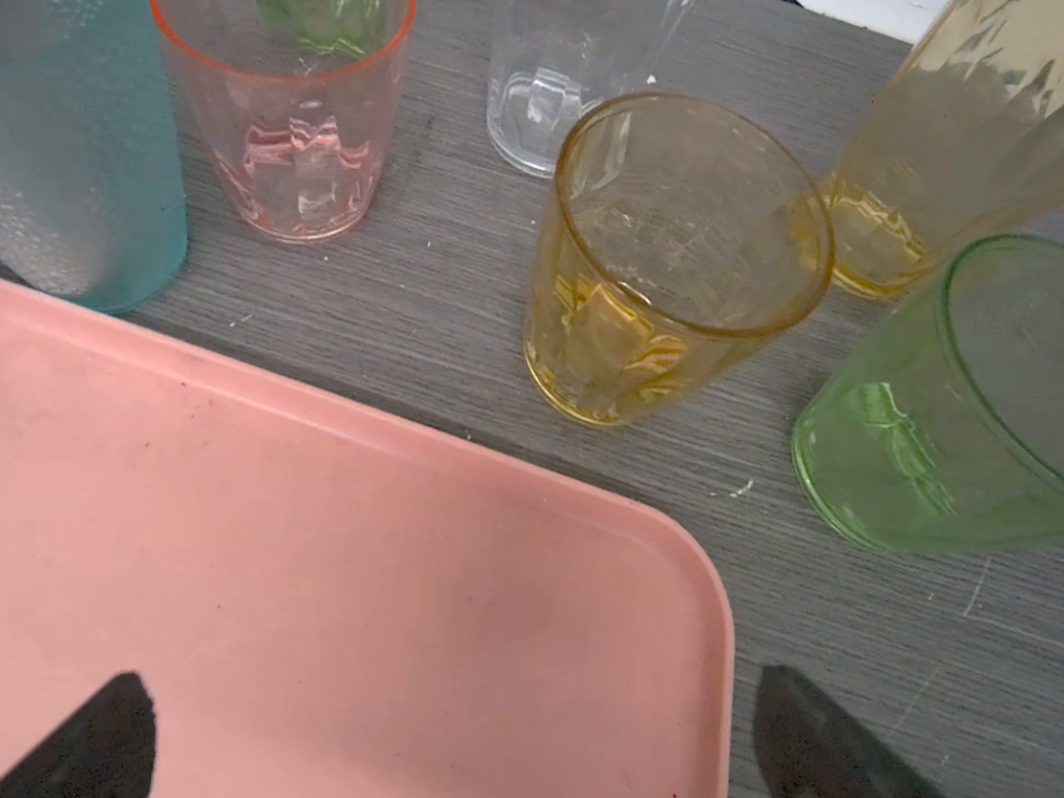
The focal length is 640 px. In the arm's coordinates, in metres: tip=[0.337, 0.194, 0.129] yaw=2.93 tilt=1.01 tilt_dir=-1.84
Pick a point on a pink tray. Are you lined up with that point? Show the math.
Pink tray: pixel (424, 641)
Spot straight below the gripper: (415, 721)
Gap right in the image ≈ 0.002 m
Gap up in the image ≈ 0.021 m
Image right, in the arm's axes = (cos(yaw), sin(yaw)) = (cos(2.93), sin(2.93)) = (-0.978, 0.210)
Image up, in the arm's axes = (-sin(yaw), cos(yaw)) = (-0.210, -0.978)
Move = gap right · image right + gap up · image up = 0.002 · (-0.978, 0.210) + 0.021 · (-0.210, -0.978) = (-0.006, -0.020) m
Goal = tip + move = (0.337, 0.194) + (-0.006, -0.020) = (0.331, 0.174) m
Length of the move = √((-0.006)² + (-0.020)²) = 0.021 m
Lined up (within 0.02 m)? 0.021 ≥ 0.02, so no
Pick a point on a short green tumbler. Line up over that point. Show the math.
Short green tumbler: pixel (1022, 451)
Spot straight below the gripper: (415, 721)
Gap right in the image ≈ 0.148 m
Gap up in the image ≈ 0.052 m
Image right, in the arm's axes = (cos(yaw), sin(yaw)) = (cos(2.93), sin(2.93)) = (-0.978, 0.210)
Image up, in the arm's axes = (-sin(yaw), cos(yaw)) = (-0.210, -0.978)
Move = gap right · image right + gap up · image up = 0.148 · (-0.978, 0.210) + 0.052 · (-0.210, -0.978) = (-0.156, -0.020) m
Goal = tip + move = (0.337, 0.194) + (-0.156, -0.020) = (0.181, 0.174) m
Length of the move = √((-0.156)² + (-0.020)²) = 0.157 m
Already lined up (within 0.02 m)? 0.157 ≥ 0.02, so no
